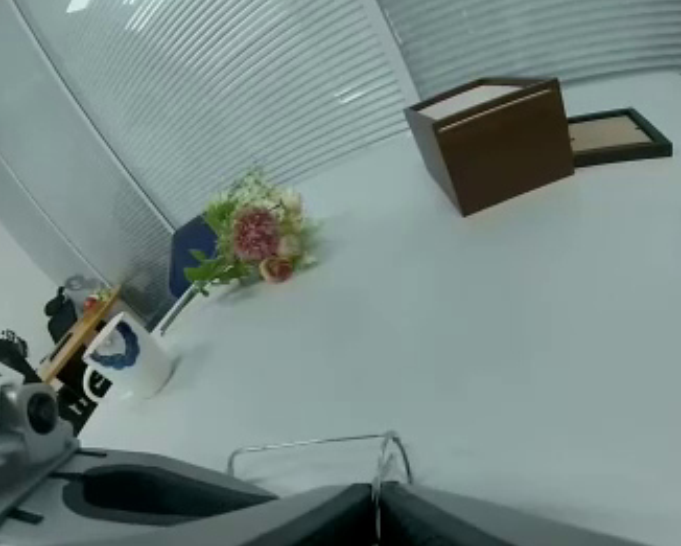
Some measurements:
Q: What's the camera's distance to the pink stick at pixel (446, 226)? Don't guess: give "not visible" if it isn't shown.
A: not visible
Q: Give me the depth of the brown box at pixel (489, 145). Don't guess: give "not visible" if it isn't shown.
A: 26.6 cm
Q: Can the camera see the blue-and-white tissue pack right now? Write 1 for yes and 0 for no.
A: 0
